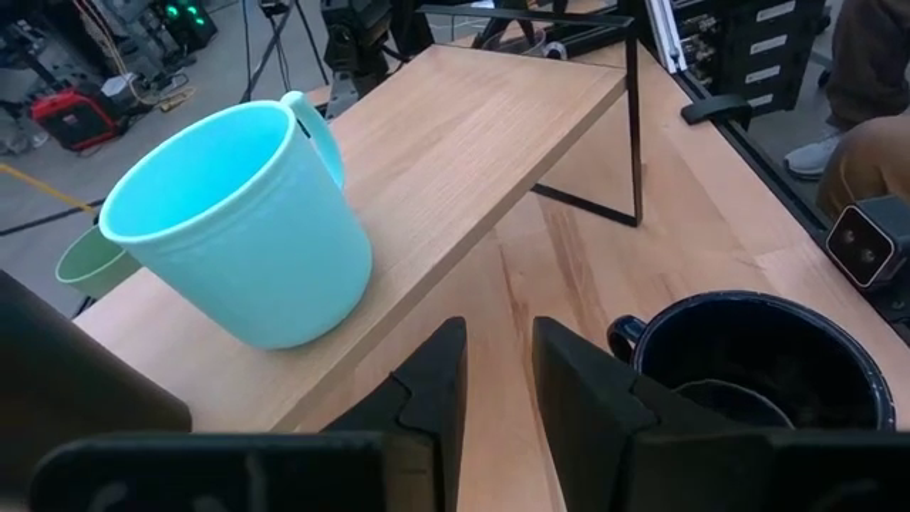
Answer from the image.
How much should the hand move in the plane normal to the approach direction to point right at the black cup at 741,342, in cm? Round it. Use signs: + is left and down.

[-15, 8]

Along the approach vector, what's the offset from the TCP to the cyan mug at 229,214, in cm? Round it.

6

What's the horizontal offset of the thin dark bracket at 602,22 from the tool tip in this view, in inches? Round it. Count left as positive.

-3

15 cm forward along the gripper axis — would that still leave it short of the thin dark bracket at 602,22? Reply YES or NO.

YES

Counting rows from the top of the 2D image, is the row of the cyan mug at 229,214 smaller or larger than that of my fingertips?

smaller

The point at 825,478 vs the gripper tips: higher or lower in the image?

lower

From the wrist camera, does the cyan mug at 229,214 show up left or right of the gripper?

left

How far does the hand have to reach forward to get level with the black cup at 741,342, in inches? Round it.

5

